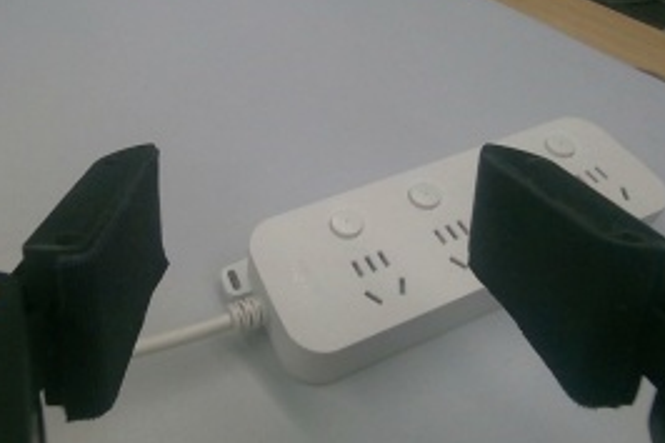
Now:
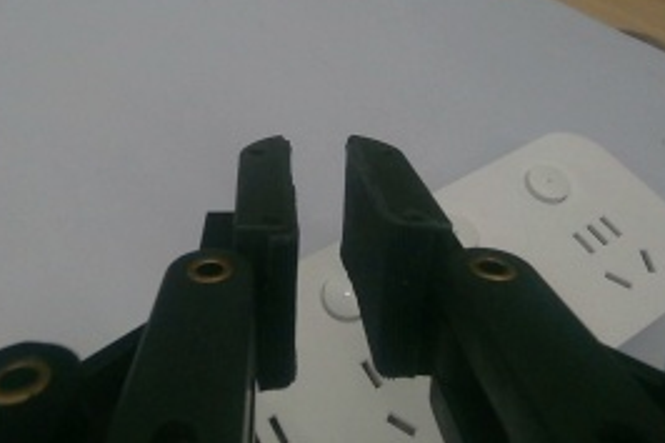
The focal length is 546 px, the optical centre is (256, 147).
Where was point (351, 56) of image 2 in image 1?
[422, 70]
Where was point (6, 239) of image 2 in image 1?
[190, 165]
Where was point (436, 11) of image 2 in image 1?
[486, 43]
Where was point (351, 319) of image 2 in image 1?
[427, 207]
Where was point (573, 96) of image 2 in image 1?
[588, 105]
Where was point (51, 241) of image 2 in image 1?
[219, 169]
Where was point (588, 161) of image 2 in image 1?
[590, 135]
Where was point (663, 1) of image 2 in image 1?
out of view
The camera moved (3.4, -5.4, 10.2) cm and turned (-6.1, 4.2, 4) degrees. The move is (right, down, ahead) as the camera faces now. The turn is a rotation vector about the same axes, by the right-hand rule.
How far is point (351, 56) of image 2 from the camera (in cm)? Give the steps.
Same point in image 1: (422, 70)
Lens distortion: small
Corrected for the turn = (422, 70) rotated by (6.1, -4.2, -4) degrees = (374, 2)
Shift in y = 2 - 56 = -54 px
Pixels from centre = 2 - 147 = -145 px
Depth = (focal length * move down - pixels from centre * move ahead) / shift = (546 * (-5.4) - (-145) * 10.2) / (-54) = (-2948.4 - (-1479)) / (-54) = -1469.4 / (-54) = 27.2 cm
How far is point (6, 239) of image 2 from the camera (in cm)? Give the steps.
Same point in image 1: (190, 165)
Lens distortion: small
Corrected for the turn = (190, 165) rotated by (6.1, -4.2, -4) degrees = (148, 113)
Shift in x = 148 - 6 = 142 px
Pixels from centre = 148 - 256 = -108 px
Depth = (focal length * move right - pixels from centre * move ahead) / shift = (546 * 3.4 - (-108) * 10.2) / 142 = (1856.4 - (-1101.6)) / 142 = 2958 / 142 = 20.8 cm
